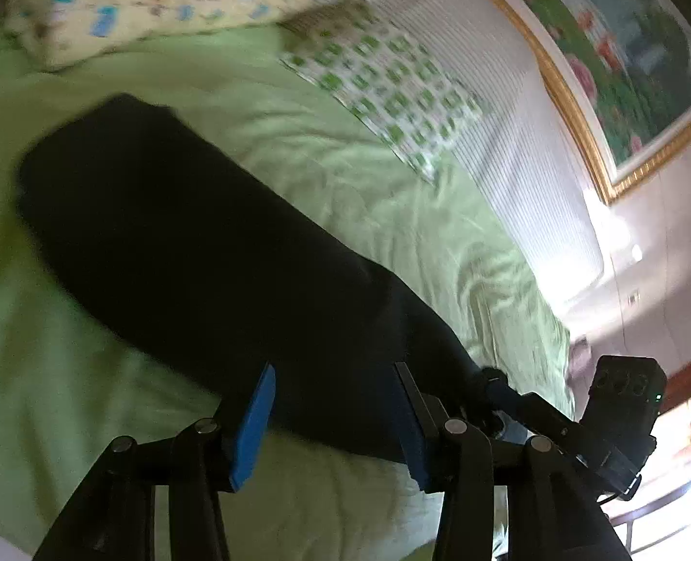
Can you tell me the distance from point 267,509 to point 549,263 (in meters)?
0.971

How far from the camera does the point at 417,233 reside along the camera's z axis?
1.347 ft

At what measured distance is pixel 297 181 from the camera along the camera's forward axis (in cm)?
27.1

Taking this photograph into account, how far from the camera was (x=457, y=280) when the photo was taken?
46.8cm

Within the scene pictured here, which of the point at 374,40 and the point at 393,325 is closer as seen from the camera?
the point at 393,325

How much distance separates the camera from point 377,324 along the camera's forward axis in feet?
0.719

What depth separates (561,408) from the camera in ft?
1.864

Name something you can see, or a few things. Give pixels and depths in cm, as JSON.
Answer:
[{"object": "pants", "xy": [183, 238], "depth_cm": 13.8}, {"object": "striped headboard", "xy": [508, 112], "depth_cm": 49.1}, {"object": "green bedspread", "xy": [386, 218], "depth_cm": 36.2}]

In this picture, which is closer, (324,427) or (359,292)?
(324,427)

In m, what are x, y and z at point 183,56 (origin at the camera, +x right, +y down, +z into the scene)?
(-0.177, -0.256, 0.228)

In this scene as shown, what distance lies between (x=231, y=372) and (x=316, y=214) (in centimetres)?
17.1

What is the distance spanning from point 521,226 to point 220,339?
2.613ft

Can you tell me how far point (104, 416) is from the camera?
8.7 cm

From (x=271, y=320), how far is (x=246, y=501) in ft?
0.330

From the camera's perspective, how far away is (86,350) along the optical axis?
9.4 centimetres

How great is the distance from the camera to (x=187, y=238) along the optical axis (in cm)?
13.9

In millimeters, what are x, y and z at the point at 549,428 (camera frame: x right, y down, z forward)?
(131, 92, 139)

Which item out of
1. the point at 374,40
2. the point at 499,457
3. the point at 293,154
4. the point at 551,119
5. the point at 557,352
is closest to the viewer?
the point at 499,457
